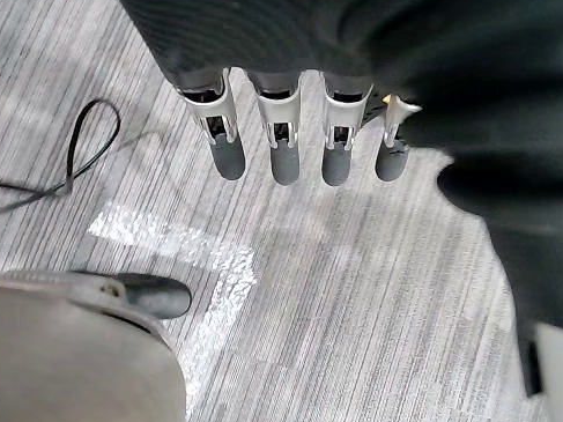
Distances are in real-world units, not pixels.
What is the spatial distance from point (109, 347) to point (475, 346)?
69.7 centimetres

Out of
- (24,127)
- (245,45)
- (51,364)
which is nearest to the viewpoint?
(245,45)

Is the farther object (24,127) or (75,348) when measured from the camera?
(24,127)

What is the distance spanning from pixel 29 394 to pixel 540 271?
0.17m

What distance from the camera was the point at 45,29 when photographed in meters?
0.54

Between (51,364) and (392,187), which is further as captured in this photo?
(392,187)

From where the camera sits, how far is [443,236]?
2.145ft

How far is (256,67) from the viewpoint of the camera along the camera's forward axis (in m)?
0.08

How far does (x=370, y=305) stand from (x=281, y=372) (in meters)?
0.19

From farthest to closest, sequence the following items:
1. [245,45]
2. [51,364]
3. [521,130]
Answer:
1. [51,364]
2. [245,45]
3. [521,130]

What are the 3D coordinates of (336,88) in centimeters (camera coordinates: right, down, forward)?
(1.9, -4.1, 11.9)

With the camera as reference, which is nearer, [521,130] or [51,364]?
[521,130]

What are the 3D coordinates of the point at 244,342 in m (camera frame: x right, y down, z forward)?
(-0.059, 0.215, 0.561)

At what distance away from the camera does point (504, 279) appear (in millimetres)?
686

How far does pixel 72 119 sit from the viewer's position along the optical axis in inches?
21.08

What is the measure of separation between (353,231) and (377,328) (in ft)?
0.60

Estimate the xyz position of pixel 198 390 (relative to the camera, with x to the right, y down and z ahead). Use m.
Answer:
(-0.129, 0.281, 0.541)

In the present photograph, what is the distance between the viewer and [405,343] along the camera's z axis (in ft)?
2.05

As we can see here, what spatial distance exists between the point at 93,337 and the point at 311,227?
1.384 feet

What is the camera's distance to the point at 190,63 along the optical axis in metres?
0.08

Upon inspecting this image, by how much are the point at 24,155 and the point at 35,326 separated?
430 millimetres

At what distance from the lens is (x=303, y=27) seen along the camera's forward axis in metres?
0.06

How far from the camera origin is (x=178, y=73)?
91 mm
